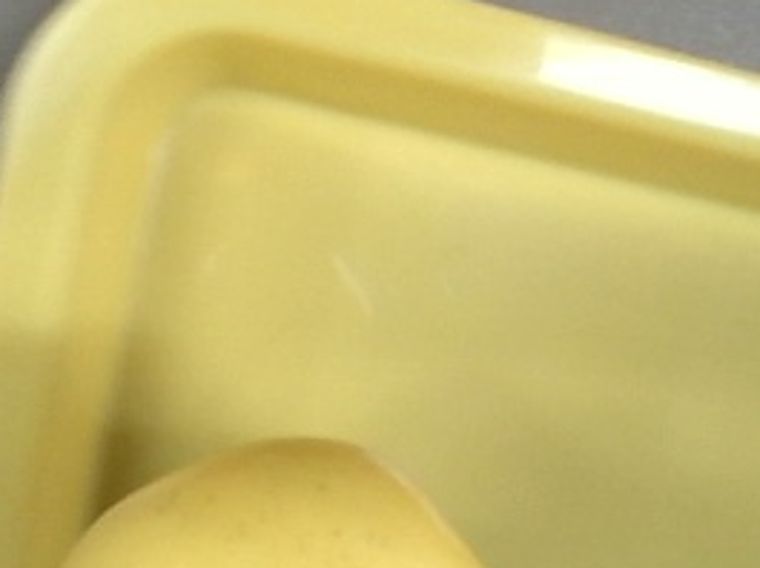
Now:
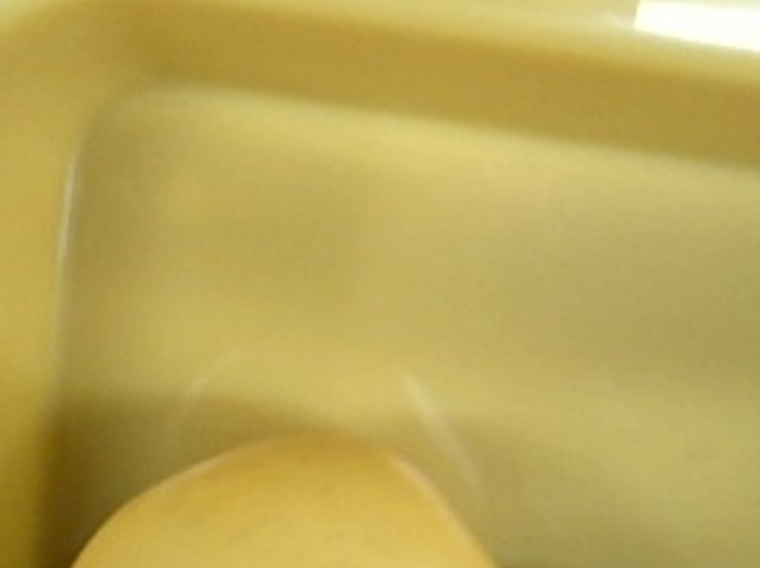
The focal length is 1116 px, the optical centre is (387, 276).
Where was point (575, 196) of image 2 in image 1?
[505, 191]
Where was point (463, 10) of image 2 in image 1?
[445, 64]
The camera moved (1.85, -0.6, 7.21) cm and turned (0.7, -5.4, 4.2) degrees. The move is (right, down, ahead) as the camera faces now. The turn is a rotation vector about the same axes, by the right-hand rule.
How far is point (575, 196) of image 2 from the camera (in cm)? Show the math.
Match in image 1: (505, 191)
Lens distortion: small
With the camera's turn undone = (505, 191) rotated by (-0.7, 5.4, -4.2) degrees = (606, 191)
Parallax in x = 606 - 575 = 31 px
Pixels from centre = 606 - 387 = 219 px
Depth = (focal length * move right - pixels from centre * move ahead) / parallax = (1116 * 1.85 - 219 * 7.21) / 31 = (2064.6 - 1578.99) / 31 = 485.61 / 31 = 15.7 cm
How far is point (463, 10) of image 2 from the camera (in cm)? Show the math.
Match in image 1: (445, 64)
Lens distortion: small
With the camera's turn undone = (445, 64) rotated by (-0.7, 5.4, -4.2) degrees = (536, 69)
Parallax in x = 536 - 463 = 73 px
Pixels from centre = 536 - 387 = 149 px
Depth = (focal length * move right - pixels from centre * move ahead) / parallax = (1116 * 1.85 - 149 * 7.21) / 73 = (2064.6 - 1074.29) / 73 = 990.31 / 73 = 13.6 cm
